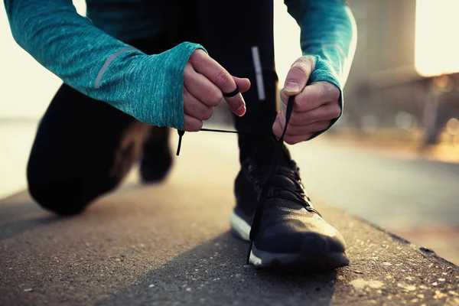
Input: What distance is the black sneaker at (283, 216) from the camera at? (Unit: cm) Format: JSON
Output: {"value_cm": 57.4}
